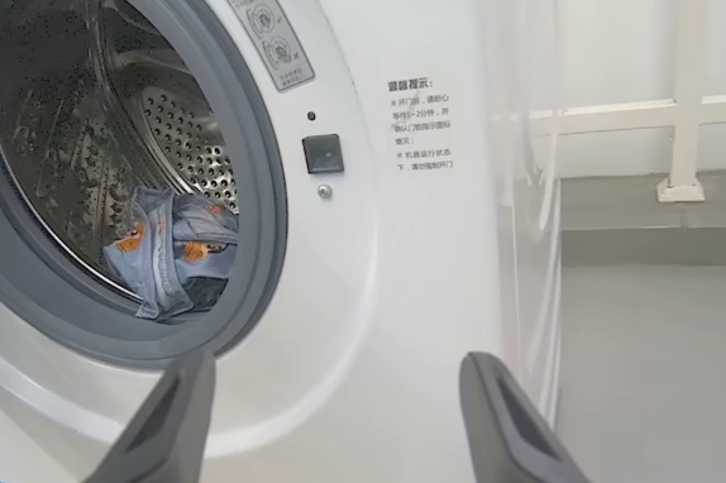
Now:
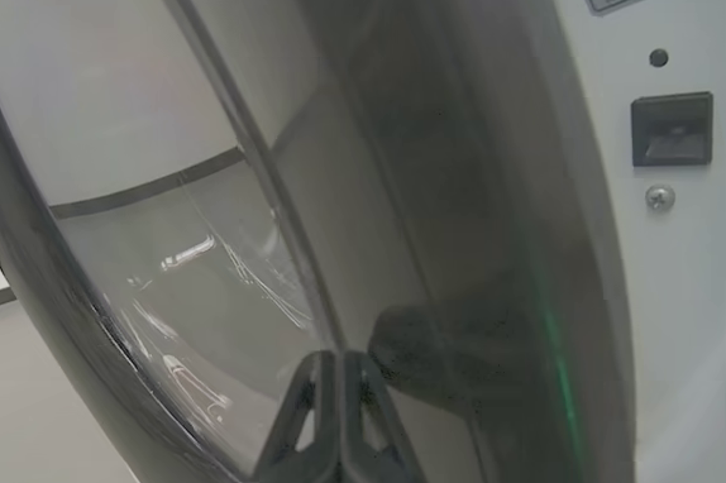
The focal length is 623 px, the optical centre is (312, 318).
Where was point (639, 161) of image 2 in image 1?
[310, 171]
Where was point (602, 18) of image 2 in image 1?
[283, 94]
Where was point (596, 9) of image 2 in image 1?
[279, 89]
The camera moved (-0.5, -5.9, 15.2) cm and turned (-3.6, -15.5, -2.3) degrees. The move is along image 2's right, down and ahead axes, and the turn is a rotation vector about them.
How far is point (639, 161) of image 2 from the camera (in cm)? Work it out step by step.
In image 1: (310, 171)
Lens distortion: small
Corrected for the turn = (310, 171) rotated by (3.6, 15.5, 2.3) degrees = (491, 126)
Shift in x = 491 - 639 = -148 px
Pixels from centre = 491 - 312 = 179 px
Depth = (focal length * move right - pixels from centre * move ahead) / shift = (623 * (-0.5) - 179 * 15.2) / (-148) = (-311.5 - 2720.8) / (-148) = -3032.3 / (-148) = 20.5 cm
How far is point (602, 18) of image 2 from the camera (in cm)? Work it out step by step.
In image 1: (283, 94)
Lens distortion: small
Corrected for the turn = (283, 94) rotated by (3.6, 15.5, 2.3) degrees = (466, 44)
Shift in x = 466 - 602 = -136 px
Pixels from centre = 466 - 312 = 154 px
Depth = (focal length * move right - pixels from centre * move ahead) / shift = (623 * (-0.5) - 154 * 15.2) / (-136) = (-311.5 - 2340.8) / (-136) = -2652.3 / (-136) = 19.5 cm
